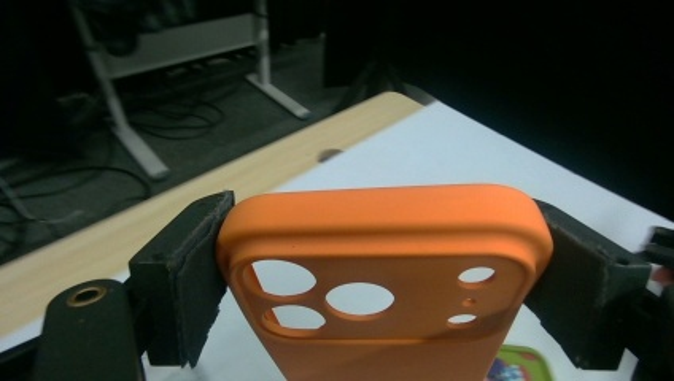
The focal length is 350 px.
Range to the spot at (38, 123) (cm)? 115.5 cm
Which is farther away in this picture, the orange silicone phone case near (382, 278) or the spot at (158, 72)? the spot at (158, 72)
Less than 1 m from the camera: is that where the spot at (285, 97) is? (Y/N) N
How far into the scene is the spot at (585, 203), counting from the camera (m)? 0.469 m
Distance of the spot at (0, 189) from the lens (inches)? 47.8 in
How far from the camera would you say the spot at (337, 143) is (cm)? 54.9 cm
